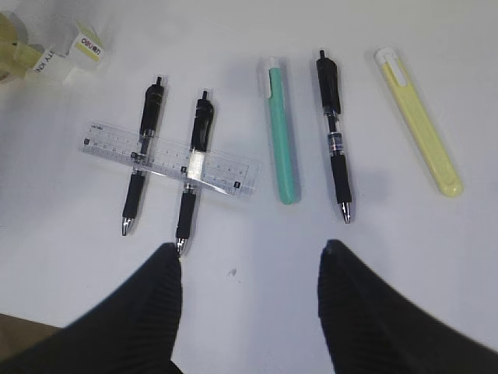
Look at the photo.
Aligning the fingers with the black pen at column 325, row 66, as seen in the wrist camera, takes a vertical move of 2.2 centimetres up.
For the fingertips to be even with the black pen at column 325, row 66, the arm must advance 22.6 centimetres.
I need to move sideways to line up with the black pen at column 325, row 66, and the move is 7.0 centimetres right.
